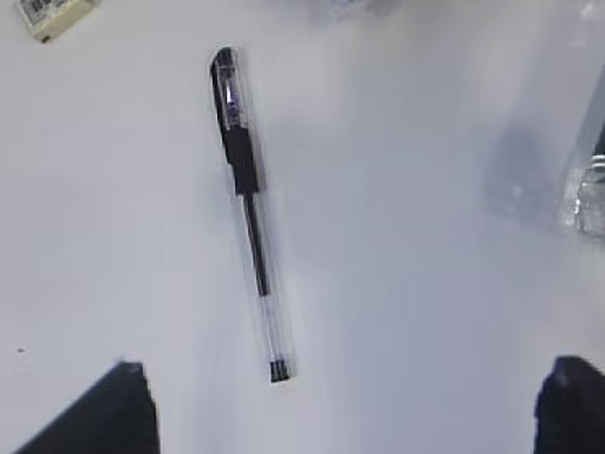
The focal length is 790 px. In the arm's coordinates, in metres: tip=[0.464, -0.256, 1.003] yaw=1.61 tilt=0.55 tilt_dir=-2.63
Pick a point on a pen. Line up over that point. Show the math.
Pen: at (250, 205)
Where the gripper would land: (472, 304)
Gap right in the image ≈ -0.097 m
Gap up in the image ≈ 0.044 m
Image right, in the arm's axes = (cos(yaw), sin(yaw)) = (cos(1.61), sin(1.61)) = (-0.039, 0.999)
Image up, in the arm's axes = (-sin(yaw), cos(yaw)) = (-0.999, -0.039)
Move = gap right · image right + gap up · image up = -0.097 · (-0.039, 0.999) + 0.044 · (-0.999, -0.039) = (-0.040, -0.099) m
Target = tip + move = (0.464, -0.256) + (-0.040, -0.099) = (0.424, -0.355) m
Distance to move = √((-0.040)² + (-0.099)²) = 0.107 m
Lined up before moving (within 0.02 m)? 0.107 ≥ 0.02, so no
